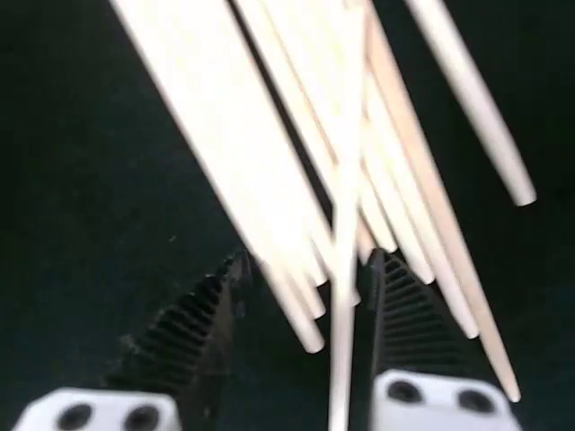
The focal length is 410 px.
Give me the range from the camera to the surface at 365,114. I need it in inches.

4.2 inches

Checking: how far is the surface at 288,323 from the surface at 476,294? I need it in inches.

2.4 inches

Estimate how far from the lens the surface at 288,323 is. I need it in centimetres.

13.0 centimetres

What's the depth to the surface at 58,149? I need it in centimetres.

10.6 centimetres

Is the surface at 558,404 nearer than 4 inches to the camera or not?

no

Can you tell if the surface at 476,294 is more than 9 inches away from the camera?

no

